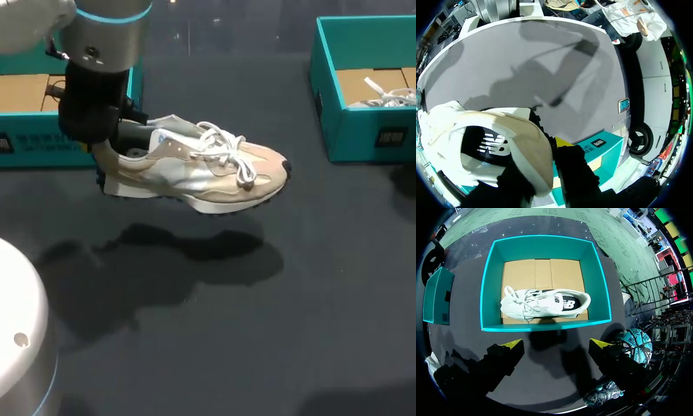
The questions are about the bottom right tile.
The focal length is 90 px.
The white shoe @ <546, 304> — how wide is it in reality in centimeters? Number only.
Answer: 7.5
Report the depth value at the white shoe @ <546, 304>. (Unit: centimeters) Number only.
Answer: 24.5
